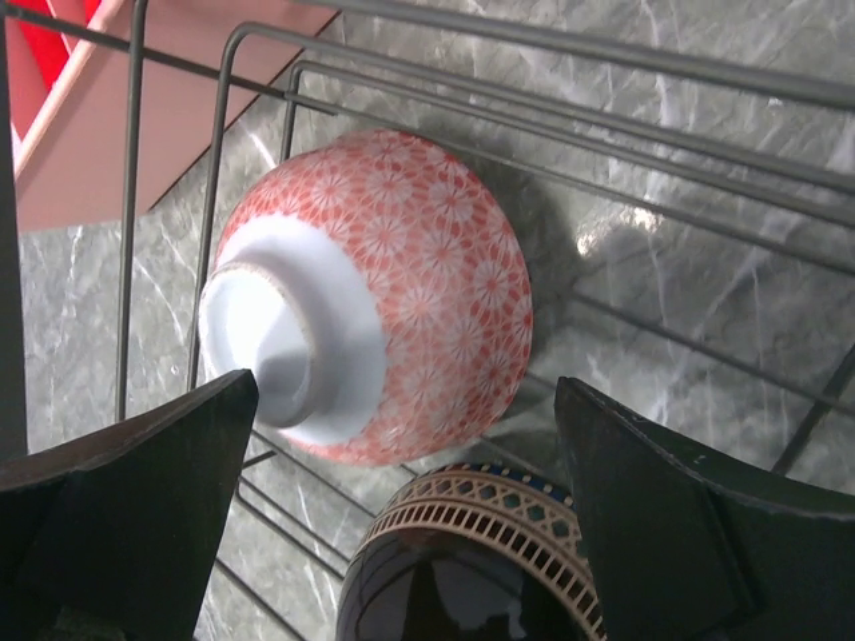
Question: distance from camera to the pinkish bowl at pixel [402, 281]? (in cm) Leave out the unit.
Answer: 13.0

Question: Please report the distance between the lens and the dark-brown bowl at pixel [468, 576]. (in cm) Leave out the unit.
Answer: 14.6

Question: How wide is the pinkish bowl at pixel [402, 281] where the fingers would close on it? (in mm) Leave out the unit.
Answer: 98

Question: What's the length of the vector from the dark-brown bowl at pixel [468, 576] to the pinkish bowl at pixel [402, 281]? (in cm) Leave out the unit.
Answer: 8.5

